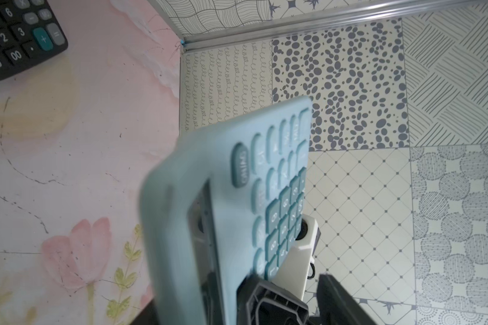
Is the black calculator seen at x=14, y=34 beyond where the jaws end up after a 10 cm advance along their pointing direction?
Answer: Yes.
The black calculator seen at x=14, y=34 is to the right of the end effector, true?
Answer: No.
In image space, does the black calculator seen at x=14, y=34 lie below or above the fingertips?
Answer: Above.
